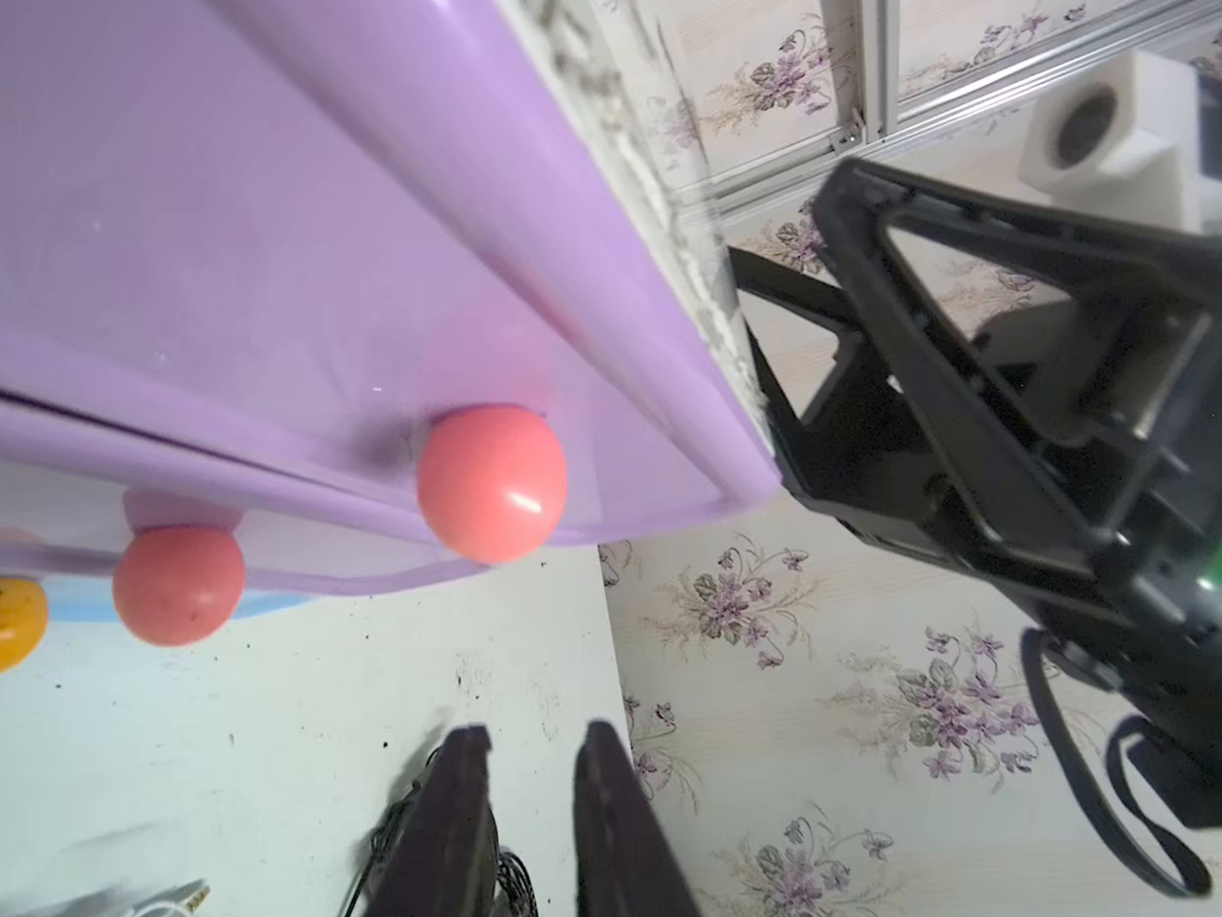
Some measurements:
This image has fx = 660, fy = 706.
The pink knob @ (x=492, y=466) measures 2 cm across.
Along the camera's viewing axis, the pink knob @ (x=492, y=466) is 9 cm out.
